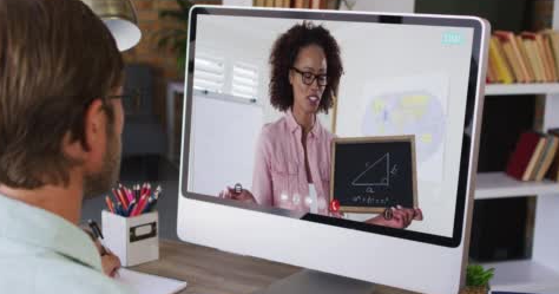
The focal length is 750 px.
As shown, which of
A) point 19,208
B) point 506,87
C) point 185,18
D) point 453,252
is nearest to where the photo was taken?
point 19,208

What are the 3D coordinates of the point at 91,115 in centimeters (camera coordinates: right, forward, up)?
(-23, 90, 4)

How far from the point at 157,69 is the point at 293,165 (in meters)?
5.20

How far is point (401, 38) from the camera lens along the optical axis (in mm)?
1354

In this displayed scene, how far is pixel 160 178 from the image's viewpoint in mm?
5828

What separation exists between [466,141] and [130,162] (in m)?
5.07

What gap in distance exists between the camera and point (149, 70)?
6185mm

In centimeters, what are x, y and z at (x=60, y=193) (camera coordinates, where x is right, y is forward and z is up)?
(-27, 92, -6)

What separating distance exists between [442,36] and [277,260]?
55 centimetres

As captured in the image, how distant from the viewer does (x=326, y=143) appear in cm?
142

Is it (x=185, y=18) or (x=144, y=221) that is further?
(x=185, y=18)

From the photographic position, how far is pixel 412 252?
53.4 inches

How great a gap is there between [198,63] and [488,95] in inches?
94.2

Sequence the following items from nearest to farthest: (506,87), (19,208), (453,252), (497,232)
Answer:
(19,208) → (453,252) → (506,87) → (497,232)

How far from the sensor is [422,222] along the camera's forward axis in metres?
1.35

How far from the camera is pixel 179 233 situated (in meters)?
1.63

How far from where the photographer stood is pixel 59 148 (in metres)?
0.89

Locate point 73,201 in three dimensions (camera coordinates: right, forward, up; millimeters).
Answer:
(-263, 951, -69)

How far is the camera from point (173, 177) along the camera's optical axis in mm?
5910

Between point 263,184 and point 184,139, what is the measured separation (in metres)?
0.22

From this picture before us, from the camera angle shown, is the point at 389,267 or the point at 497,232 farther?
the point at 497,232

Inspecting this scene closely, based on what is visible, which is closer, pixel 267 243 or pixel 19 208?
pixel 19 208

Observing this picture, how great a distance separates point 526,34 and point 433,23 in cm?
230
